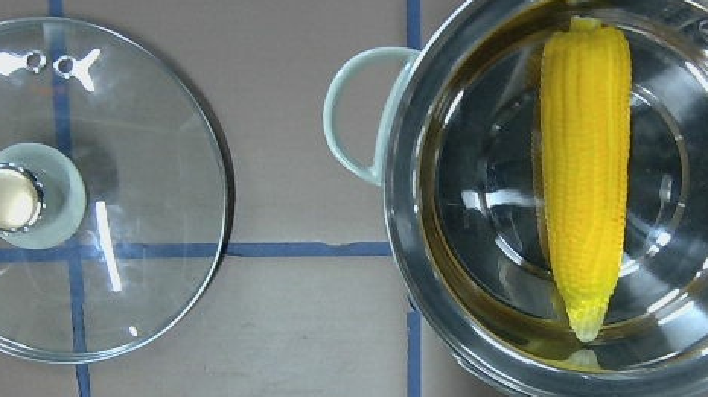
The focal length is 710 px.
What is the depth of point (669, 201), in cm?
46.5
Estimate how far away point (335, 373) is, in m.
0.517
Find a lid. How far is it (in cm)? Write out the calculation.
Location: (82, 184)
Opposite edges: (83, 22), (83, 361)
Size in pixels = 361 - 22 = 339 px
Real size: about 23.8 cm
Depth = focal length * real size / size in pixels = 710 * 23.8 / 339 = 49.8 cm
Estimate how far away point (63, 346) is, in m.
0.514
